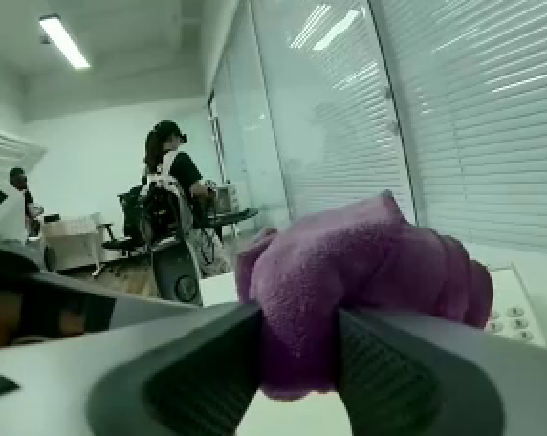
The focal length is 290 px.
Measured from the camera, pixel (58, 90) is 387.6 centimeters away.
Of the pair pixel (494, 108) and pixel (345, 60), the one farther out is pixel (345, 60).
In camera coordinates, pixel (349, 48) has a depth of 86.4 centimeters.
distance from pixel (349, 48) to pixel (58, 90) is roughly 507.6 centimeters
